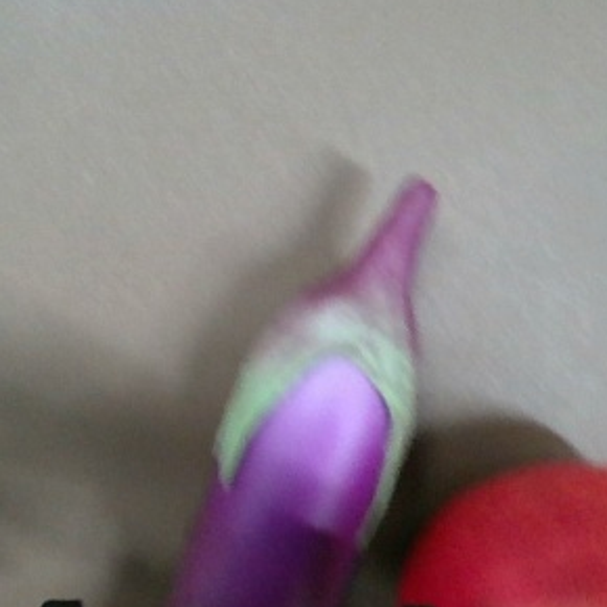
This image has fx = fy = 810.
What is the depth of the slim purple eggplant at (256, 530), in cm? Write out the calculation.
True size: about 3.1 cm
Edges: (203, 508), (352, 570)
Size in the image = sqrt((352 - 203)^2 + (570 - 508)^2) = 161 px
Distance from the camera = focal length * true size / size in the image = 810 * 3.1 / 161 = 15.6 cm
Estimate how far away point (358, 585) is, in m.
0.209
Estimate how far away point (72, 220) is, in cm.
17.6
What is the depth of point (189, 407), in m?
0.190
